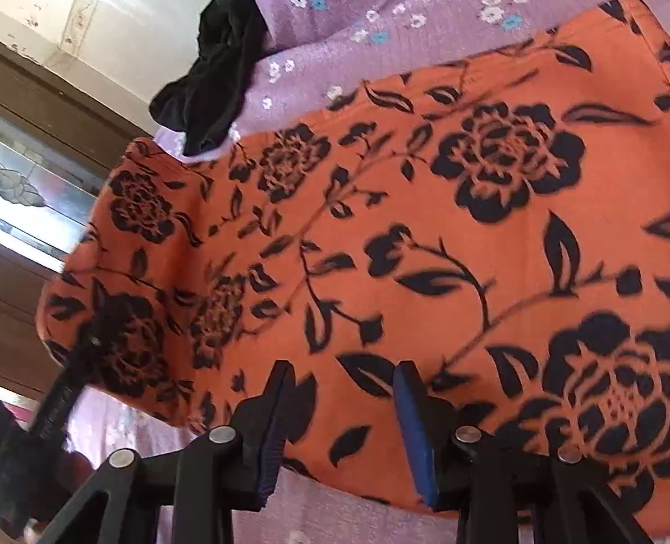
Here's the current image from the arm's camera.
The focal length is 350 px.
Depth of the spot at 61,318 from the viewer (inches)?
6.7 inches
Nearer to camera: the spot at 199,343, or the spot at 477,339?
the spot at 477,339
Say the depth of the spot at 480,395. Give it in inches.
4.2 inches
Judging from the image, how far is the spot at 477,339 from the spot at 539,143 (inches)?
3.7 inches
please estimate depth for the spot at 438,488
Give it in inches.
2.4 inches
Taking depth into account, what's the distance between the spot at 480,395 and the spot at 438,488 (inches)?
2.2 inches
